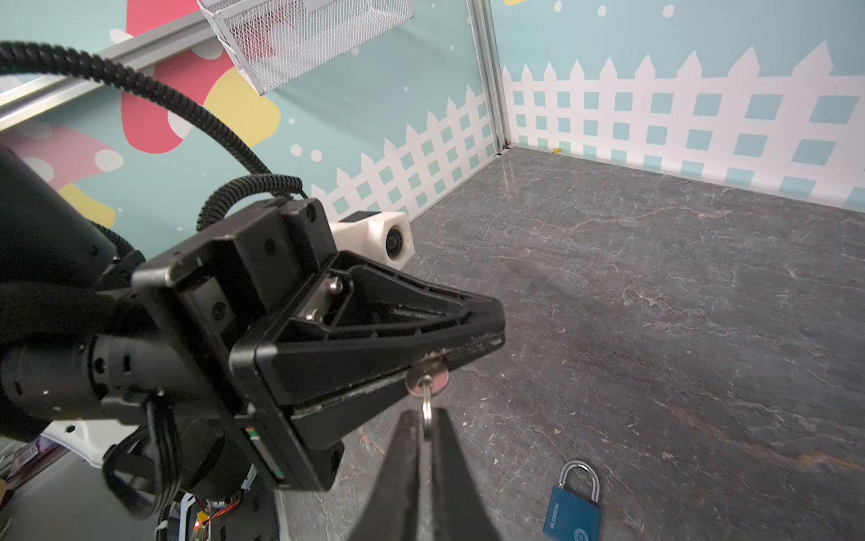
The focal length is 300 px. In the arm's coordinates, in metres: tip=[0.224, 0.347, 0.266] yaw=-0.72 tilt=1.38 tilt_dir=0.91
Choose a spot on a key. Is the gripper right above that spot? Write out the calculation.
Key: pixel (433, 379)
Where the gripper would land: below the image
Gap right in the image ≈ 0.005 m
Gap up in the image ≈ 0.016 m
Image right, in the arm's axes = (cos(yaw), sin(yaw)) = (cos(-0.72), sin(-0.72)) = (0.752, -0.659)
Image up, in the arm's axes = (-sin(yaw), cos(yaw)) = (0.659, 0.752)
Move = gap right · image right + gap up · image up = 0.005 · (0.752, -0.659) + 0.016 · (0.659, 0.752) = (0.014, 0.009) m
Target = tip + move = (0.224, 0.347) + (0.014, 0.009) = (0.238, 0.356) m
Length of the move = √(0.014² + 0.009²) = 0.017 m
Lined up (within 0.02 m)? 0.017 < 0.02, so yes
